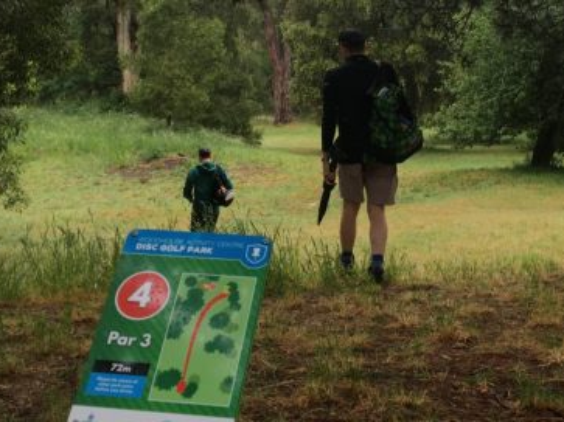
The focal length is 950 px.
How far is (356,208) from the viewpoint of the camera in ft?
23.8

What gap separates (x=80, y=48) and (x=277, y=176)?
14.1 metres

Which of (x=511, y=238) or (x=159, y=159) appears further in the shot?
(x=159, y=159)

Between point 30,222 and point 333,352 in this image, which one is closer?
point 333,352

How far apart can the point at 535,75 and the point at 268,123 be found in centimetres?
4486

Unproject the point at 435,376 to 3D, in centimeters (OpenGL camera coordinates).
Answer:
(72, -78, -443)

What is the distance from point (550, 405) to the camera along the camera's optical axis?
3.95 meters

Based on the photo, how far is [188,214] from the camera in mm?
20485

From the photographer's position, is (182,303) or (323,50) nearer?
(182,303)

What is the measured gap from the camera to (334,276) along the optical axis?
687 cm

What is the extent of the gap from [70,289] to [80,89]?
1719 inches

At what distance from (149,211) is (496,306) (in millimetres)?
15874

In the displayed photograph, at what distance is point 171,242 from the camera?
10.9 feet

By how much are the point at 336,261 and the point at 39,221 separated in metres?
14.3

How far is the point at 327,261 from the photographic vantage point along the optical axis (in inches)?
279

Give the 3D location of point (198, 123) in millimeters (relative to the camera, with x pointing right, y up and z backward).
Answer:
(-3207, 3375, -36958)

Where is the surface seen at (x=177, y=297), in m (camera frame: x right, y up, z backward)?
(-0.34, -0.29, -3.20)

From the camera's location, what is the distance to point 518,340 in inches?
197

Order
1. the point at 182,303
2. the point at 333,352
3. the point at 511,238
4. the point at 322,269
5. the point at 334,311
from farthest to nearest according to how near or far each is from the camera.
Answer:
the point at 511,238 > the point at 322,269 > the point at 334,311 > the point at 333,352 > the point at 182,303

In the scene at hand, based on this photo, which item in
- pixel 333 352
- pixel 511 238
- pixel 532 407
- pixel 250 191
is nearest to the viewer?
pixel 532 407

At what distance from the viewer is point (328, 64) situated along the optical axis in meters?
42.4

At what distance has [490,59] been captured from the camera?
1035 inches

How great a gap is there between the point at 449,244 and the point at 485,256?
229 centimetres
